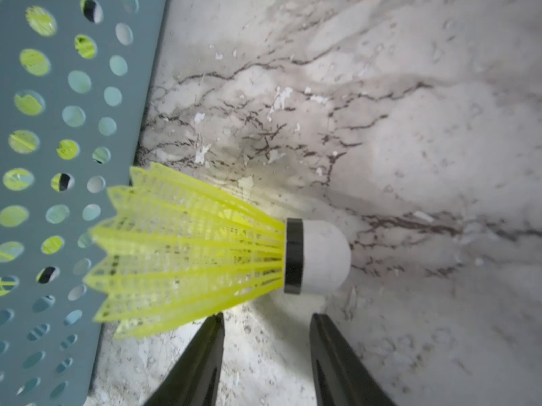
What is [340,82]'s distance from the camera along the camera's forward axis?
9.8 cm

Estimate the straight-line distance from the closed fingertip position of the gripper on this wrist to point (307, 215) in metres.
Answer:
0.050

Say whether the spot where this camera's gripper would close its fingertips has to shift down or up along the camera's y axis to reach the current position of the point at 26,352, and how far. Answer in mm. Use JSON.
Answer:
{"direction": "down", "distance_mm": 19}

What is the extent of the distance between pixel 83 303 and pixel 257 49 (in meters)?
0.164

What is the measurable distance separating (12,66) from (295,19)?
0.114m

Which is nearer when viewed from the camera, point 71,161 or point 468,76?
point 468,76

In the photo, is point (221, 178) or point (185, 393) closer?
point (185, 393)

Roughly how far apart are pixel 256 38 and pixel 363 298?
122 mm

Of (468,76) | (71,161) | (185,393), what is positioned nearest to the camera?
(185,393)

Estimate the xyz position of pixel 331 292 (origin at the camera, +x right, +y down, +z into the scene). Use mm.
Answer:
(25, 35, 98)

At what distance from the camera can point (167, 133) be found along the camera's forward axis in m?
0.132

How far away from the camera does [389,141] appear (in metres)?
0.091

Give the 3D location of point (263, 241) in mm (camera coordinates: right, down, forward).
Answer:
(-3, 14, 87)

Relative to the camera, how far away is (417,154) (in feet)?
0.289

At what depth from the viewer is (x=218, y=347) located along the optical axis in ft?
0.292

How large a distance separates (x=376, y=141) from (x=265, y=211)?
5.5 cm

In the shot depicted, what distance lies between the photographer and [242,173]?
0.114 m

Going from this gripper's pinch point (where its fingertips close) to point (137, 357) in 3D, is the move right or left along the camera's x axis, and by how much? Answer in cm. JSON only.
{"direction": "left", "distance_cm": 8.0}

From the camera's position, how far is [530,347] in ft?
0.252

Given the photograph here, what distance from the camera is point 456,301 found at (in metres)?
0.084

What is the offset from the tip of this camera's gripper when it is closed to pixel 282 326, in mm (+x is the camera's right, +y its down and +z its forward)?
(9, 3, 11)

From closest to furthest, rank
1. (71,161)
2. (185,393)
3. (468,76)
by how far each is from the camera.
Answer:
1. (185,393)
2. (468,76)
3. (71,161)

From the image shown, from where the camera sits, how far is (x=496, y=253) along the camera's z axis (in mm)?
80

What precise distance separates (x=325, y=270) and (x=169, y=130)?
0.112 metres

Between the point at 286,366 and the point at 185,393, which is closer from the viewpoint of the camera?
the point at 185,393

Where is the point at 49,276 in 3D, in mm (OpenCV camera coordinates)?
(-110, 34, 108)

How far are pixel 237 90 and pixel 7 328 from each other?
0.148 metres
